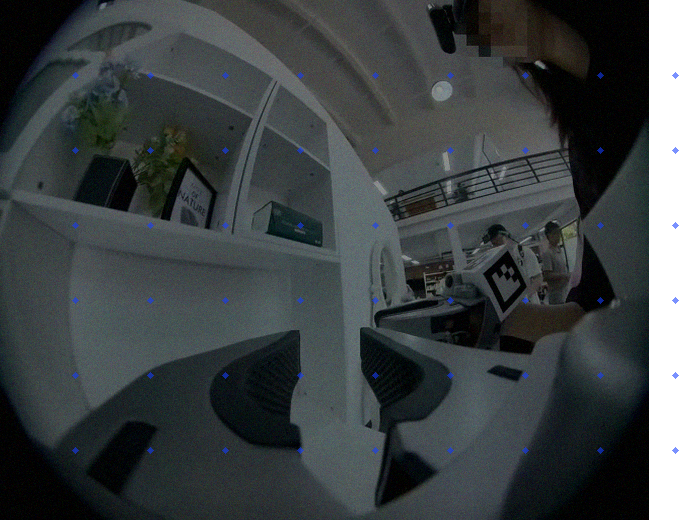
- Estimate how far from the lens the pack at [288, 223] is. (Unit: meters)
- The depth is 0.32 m.
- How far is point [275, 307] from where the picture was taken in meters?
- Close to 0.52 m.
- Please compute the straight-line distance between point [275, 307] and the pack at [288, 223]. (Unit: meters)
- I'd say 0.34 m.
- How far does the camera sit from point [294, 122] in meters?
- Looks like 0.54 m.
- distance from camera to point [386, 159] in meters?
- 4.44 m, roughly.
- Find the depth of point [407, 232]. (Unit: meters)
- 3.67 m.
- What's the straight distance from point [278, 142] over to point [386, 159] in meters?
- approx 5.48 m
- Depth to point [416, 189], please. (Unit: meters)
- The camera is 3.85 m from point [416, 189].
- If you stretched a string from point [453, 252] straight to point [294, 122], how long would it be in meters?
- Close to 3.84 m.
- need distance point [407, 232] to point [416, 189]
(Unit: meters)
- 1.42 m or so.
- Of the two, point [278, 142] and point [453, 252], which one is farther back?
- That would be point [453, 252].
